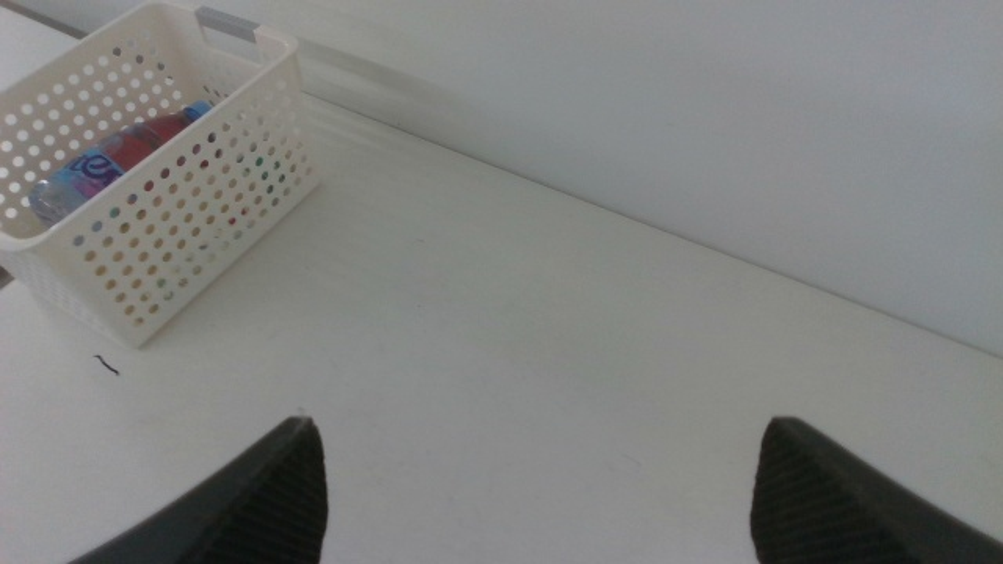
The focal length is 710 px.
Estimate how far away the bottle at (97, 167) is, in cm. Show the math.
Physical size ≈ 14.1 cm
Opposite edges: (35, 211), (175, 113)
Size in the image = √((175 − 35)² + (211 − 113)²) = 171 px
Distance from the camera = focal length × physical size ÷ size in the image = 710 × 14.1 ÷ 171 = 58.5 cm
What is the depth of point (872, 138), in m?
0.47
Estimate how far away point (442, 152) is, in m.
0.71
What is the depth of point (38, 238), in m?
0.46
